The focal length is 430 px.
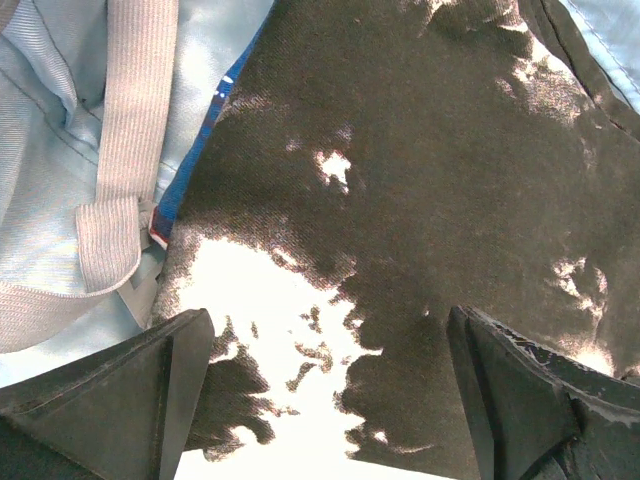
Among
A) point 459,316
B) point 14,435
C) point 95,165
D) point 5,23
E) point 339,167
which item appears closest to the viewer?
point 14,435

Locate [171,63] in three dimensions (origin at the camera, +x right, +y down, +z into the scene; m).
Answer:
(-0.057, -0.068, 0.170)

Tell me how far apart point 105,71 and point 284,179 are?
0.082m

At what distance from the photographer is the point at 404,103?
0.560 feet

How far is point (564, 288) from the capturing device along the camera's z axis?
19.6cm

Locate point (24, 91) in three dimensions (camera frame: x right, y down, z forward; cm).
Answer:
(-8.4, -4.2, 12.9)

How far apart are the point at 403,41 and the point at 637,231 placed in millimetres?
161

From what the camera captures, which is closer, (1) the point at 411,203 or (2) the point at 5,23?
(2) the point at 5,23

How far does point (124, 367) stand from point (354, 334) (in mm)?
92

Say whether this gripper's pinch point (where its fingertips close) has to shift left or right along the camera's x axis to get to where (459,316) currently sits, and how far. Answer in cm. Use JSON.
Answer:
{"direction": "right", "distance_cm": 4.3}

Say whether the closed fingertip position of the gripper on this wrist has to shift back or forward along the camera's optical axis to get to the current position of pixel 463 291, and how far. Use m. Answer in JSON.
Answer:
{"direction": "forward", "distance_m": 0.033}

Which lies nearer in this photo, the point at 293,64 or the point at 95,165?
the point at 293,64

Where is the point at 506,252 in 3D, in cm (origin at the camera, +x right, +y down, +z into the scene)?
(8.5, 0.6, 18.9)

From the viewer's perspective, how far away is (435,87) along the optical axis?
6.87 inches

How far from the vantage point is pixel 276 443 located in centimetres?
16.2

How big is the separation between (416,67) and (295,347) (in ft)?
0.390

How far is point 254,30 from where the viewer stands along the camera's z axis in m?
0.214

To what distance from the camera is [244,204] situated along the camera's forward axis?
153 mm

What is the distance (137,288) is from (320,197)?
0.093 m

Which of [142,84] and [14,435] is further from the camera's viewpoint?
[142,84]

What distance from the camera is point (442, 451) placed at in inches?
6.98

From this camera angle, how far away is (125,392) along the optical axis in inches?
3.70

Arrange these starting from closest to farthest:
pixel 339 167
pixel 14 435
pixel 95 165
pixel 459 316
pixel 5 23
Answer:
1. pixel 14 435
2. pixel 5 23
3. pixel 459 316
4. pixel 339 167
5. pixel 95 165

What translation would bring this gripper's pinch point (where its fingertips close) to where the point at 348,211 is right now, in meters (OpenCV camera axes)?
(0.007, -0.037, 0.017)

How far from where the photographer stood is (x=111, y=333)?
188 mm

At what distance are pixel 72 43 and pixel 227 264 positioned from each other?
0.284ft

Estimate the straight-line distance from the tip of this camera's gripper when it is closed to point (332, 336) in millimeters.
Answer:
20
